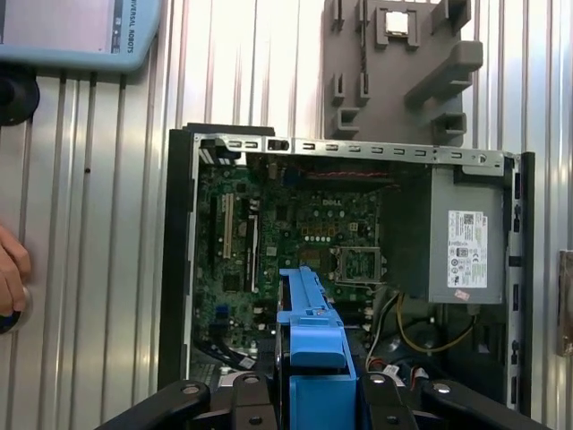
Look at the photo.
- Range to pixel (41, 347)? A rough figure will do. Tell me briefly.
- About 0.47 m.
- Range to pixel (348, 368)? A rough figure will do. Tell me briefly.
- About 0.13 m.
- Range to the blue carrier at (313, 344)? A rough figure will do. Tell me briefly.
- About 0.13 m.
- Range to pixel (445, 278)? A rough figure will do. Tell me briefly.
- About 0.36 m.
